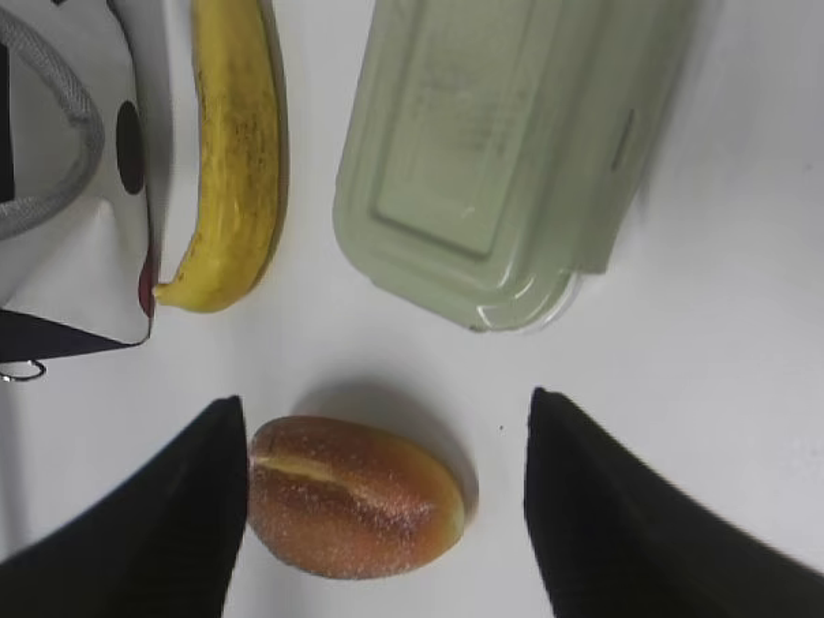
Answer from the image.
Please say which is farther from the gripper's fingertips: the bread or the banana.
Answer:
the banana
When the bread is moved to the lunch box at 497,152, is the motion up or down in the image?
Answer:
up
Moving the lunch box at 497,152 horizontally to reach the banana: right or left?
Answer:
left
